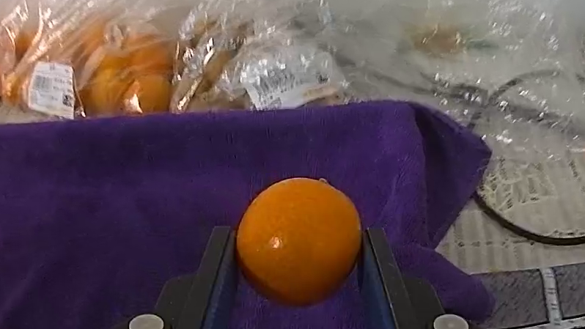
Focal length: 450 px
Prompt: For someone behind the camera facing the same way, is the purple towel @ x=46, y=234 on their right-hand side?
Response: no

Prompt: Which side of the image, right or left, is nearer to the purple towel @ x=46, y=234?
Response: left

